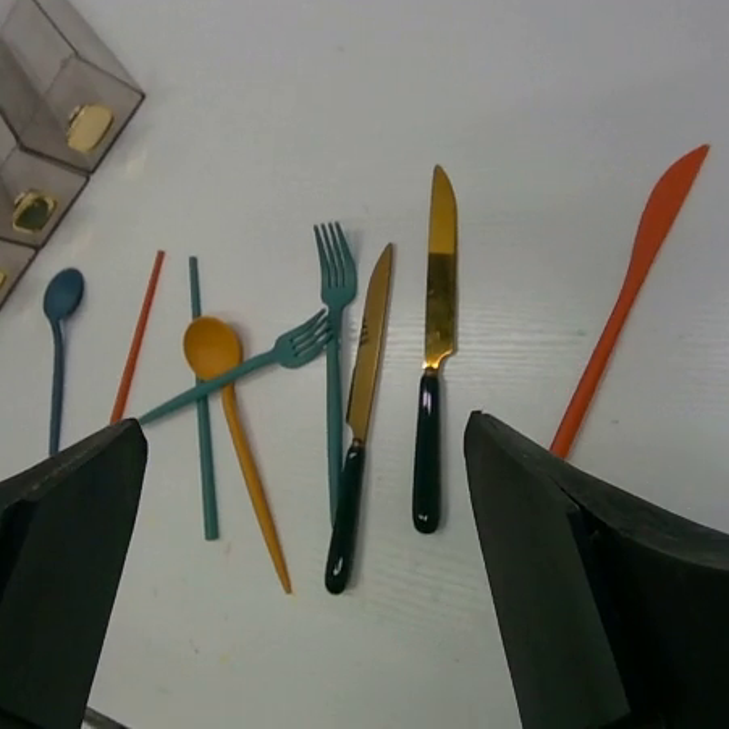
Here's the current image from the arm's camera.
Along where the gripper points, the separation between its tips and the dark green knife handle located at (429, 414) is 4.1 inches.
Measured left/right from the fingertips, the dark green knife handle located at (429, 414) sits 2.3 inches to the right.
Aligning the TCP with the gold-bladed knife located at (375, 312) requires a shift to the right.
Counting only the direction the gripper points, the gold-bladed knife located at (375, 312) is ahead of the jaw tips by 6.4 inches.
The approach depth from the fingertips to the fork located at (332, 244) is about 8.2 inches.
To be in line with the fork located at (332, 244), the fingertips should slide 0.4 inches to the right.
